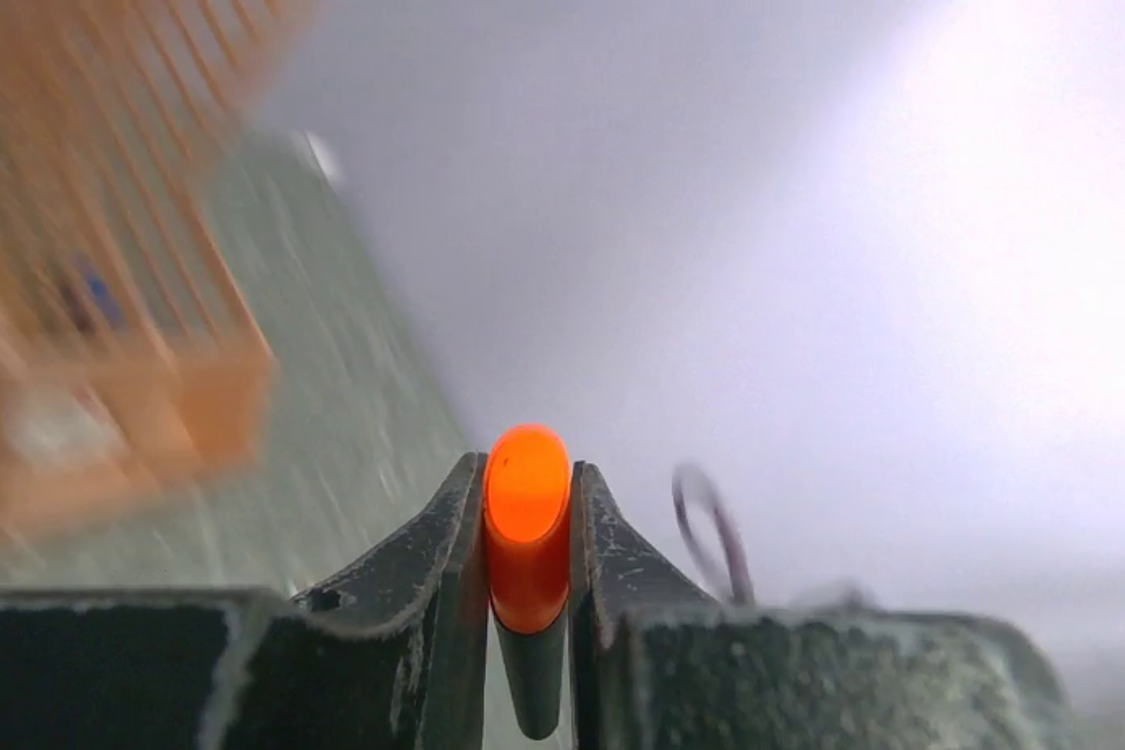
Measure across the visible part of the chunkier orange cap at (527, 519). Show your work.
Real size ≈ 3.6 cm
Endpoints: (527, 426), (527, 632)
Size in pixels = 632 - 426 = 206 px
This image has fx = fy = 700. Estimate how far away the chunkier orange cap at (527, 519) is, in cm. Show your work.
Distance = focal length · real size / size in pixels = 700 · 3.6 / 206 = 12.2 cm
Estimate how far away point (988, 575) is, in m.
0.756
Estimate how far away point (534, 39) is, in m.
0.813
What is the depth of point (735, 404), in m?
0.802
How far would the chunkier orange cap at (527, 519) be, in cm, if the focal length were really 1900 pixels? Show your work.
Distance = focal length · real size / size in pixels = 1900 · 3.6 / 206 = 33.2 cm
